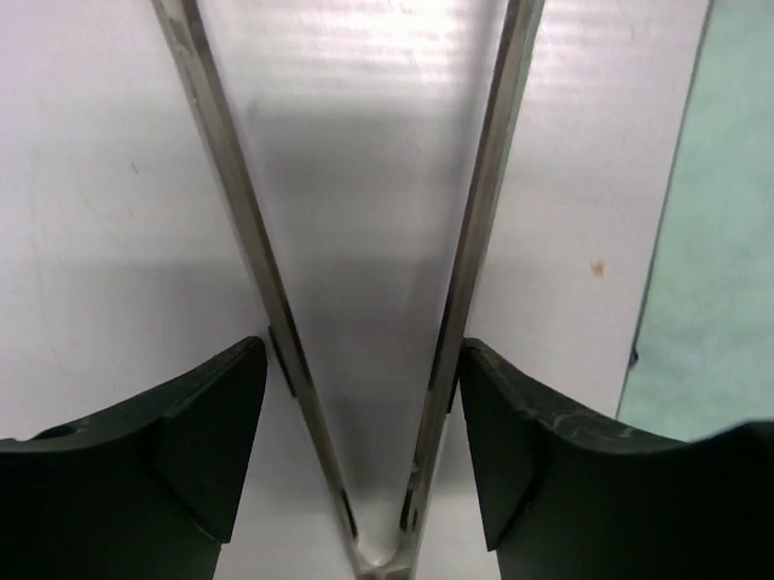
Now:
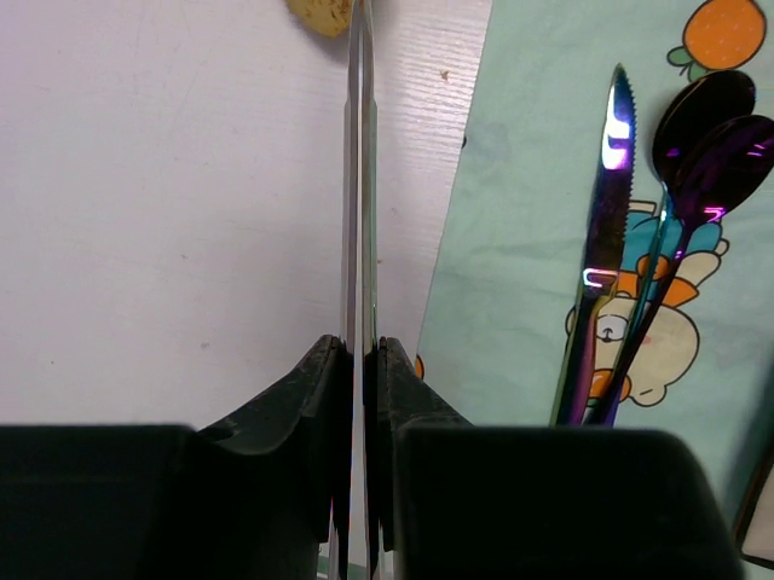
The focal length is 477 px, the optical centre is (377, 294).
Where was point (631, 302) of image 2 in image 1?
out of view
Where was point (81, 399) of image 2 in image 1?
out of view
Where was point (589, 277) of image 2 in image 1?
out of view
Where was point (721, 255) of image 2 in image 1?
out of view
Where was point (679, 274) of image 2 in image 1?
out of view
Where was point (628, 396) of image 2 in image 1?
out of view
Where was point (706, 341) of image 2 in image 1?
out of view
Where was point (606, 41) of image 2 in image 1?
out of view
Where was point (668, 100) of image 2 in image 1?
out of view
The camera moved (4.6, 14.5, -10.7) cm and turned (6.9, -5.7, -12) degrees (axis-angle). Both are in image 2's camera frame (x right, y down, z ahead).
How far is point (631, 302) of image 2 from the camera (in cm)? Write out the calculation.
In image 1: out of view, so can't triangulate
Depth ≈ 25.8 cm
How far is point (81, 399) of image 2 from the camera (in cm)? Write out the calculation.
In image 1: out of view, so can't triangulate
Depth ≈ 31.8 cm
